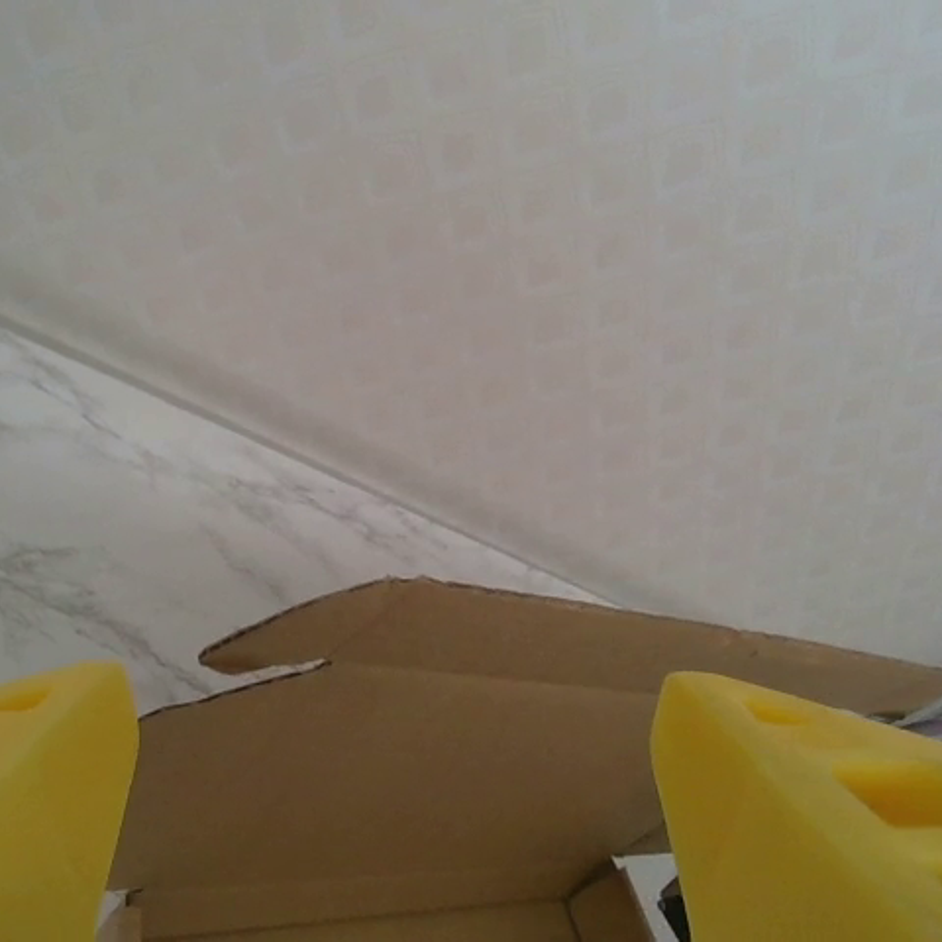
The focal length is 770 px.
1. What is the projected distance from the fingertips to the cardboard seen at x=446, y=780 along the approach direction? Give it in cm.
12.5 cm.
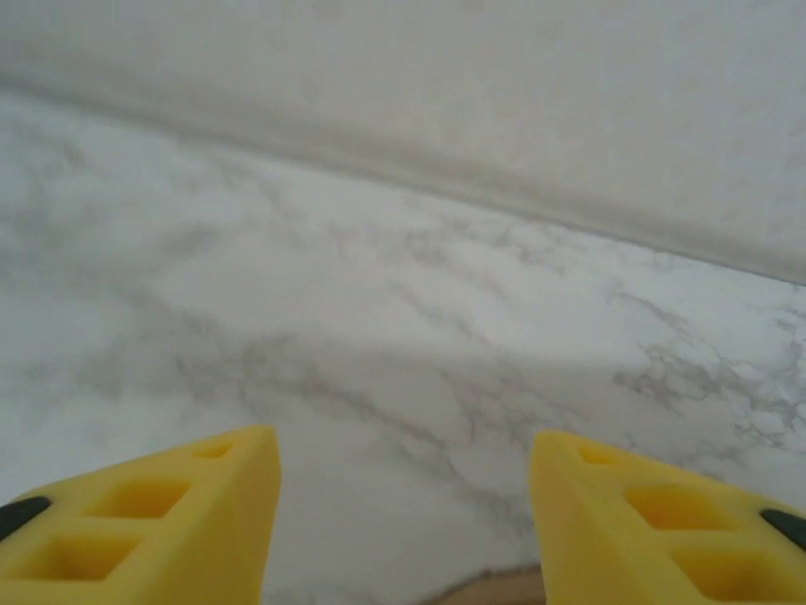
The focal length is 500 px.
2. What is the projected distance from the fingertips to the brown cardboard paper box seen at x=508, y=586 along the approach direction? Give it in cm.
10.0 cm.
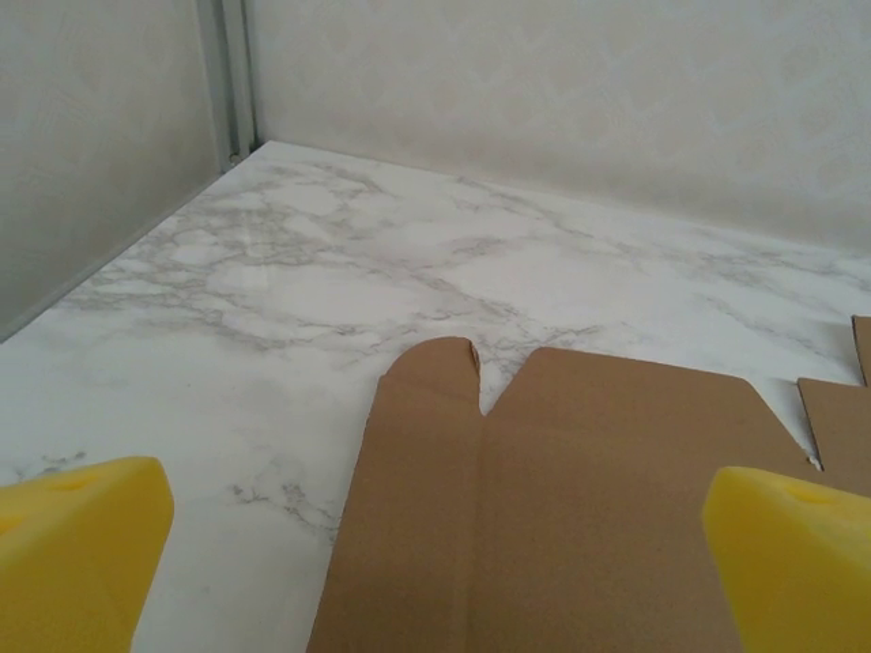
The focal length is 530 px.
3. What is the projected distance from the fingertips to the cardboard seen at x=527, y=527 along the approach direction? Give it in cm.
7.5 cm.
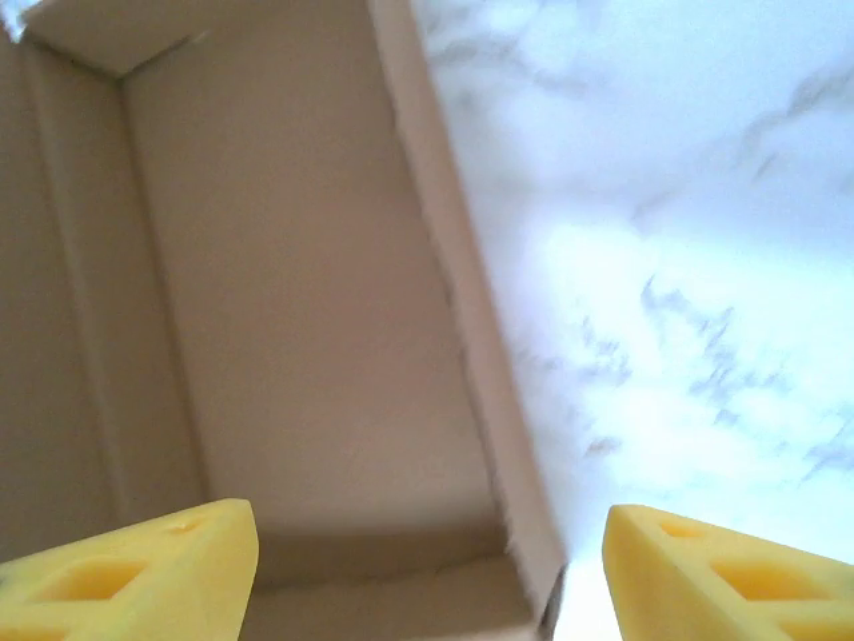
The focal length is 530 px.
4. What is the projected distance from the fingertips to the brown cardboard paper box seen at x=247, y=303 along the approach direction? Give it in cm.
16.0 cm.
